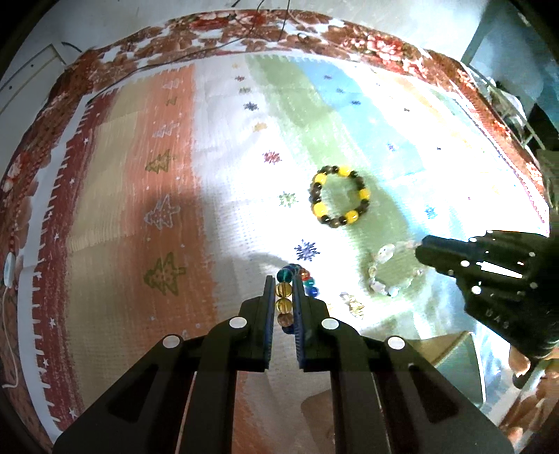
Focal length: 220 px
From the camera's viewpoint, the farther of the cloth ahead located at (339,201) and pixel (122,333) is the cloth ahead located at (339,201).
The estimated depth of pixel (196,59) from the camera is 0.356 m.
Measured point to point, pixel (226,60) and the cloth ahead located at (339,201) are 0.420 m apart.
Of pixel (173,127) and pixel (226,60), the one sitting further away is pixel (226,60).
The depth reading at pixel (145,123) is 0.248 m.
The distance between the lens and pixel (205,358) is 0.058 m.
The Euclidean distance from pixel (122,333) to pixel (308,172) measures 0.258 m.
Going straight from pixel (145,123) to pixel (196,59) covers 0.263 m.
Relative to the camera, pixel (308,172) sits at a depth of 0.241 m.
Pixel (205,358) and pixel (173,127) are 0.294 m apart.
